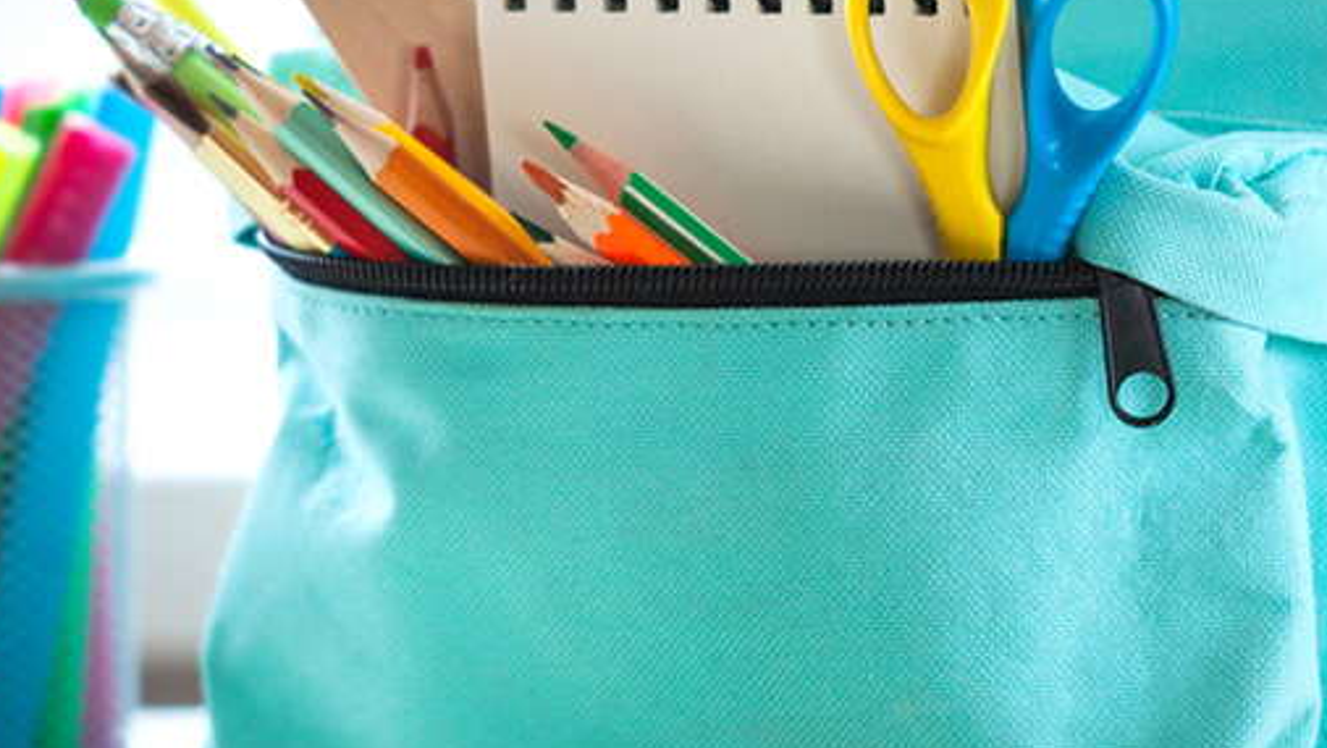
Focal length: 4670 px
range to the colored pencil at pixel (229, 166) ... 77.2 cm
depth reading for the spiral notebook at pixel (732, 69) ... 73.5 cm
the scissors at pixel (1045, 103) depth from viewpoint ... 72.6 cm
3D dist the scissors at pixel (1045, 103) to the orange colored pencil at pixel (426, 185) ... 10.0 cm
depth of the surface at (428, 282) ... 75.9 cm
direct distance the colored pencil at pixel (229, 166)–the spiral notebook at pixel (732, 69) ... 8.8 cm
